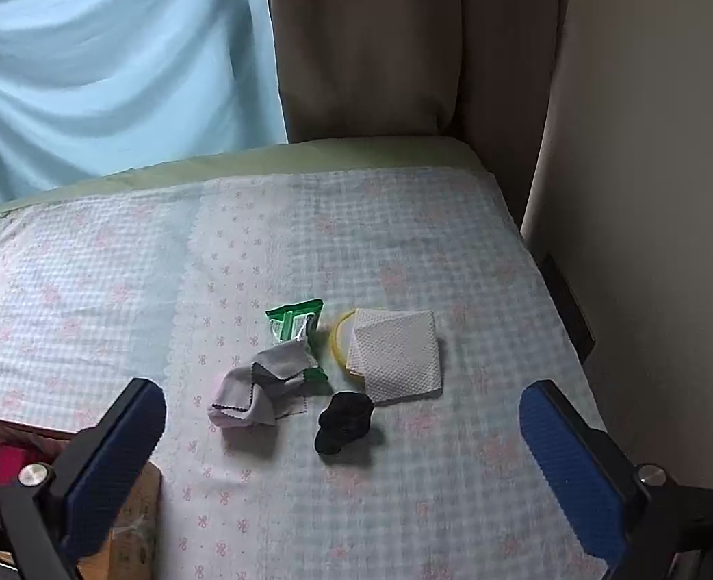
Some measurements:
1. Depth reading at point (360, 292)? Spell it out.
sixty centimetres
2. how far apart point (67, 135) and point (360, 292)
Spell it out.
one hundred four centimetres
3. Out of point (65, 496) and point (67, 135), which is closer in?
point (65, 496)
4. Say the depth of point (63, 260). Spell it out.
sixty-eight centimetres
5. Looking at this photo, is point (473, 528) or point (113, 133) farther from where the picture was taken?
point (113, 133)
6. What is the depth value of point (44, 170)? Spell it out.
one hundred three centimetres
